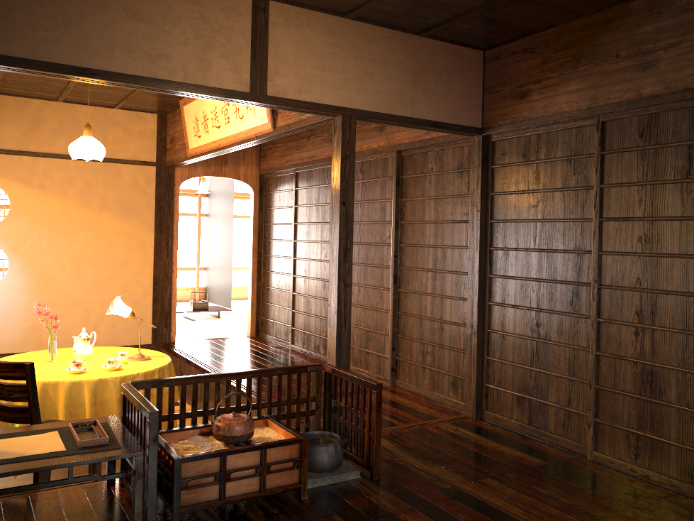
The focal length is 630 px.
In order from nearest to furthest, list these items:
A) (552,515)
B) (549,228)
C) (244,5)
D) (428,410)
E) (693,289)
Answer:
1. (552,515)
2. (693,289)
3. (244,5)
4. (549,228)
5. (428,410)

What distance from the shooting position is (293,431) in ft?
10.2

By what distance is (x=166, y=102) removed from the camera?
21.2ft

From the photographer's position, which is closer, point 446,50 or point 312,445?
point 312,445

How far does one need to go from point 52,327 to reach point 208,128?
2.20m

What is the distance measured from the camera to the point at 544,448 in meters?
3.87

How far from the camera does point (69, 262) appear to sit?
664 cm

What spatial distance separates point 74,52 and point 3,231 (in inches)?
157

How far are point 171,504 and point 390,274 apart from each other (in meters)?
3.03

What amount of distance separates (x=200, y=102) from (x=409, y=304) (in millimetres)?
2689

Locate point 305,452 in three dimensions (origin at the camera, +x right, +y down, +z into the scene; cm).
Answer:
(-19, 91, 301)

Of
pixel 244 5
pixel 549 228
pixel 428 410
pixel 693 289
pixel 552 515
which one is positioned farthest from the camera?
pixel 428 410

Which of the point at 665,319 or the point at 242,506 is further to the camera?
the point at 665,319

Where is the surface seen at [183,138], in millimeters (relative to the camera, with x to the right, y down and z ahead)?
(-1709, -1282, 6547)

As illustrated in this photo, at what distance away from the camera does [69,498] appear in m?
2.98

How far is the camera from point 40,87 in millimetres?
5927

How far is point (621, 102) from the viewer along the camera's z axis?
347 centimetres

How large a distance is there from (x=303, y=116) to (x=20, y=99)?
12.2 ft

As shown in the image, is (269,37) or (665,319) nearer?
(665,319)

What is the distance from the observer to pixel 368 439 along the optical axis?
337 centimetres

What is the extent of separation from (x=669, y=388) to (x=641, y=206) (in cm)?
97

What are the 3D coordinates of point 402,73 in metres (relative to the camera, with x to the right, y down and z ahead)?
(0.36, -1.21, 4.03)

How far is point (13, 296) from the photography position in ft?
20.9
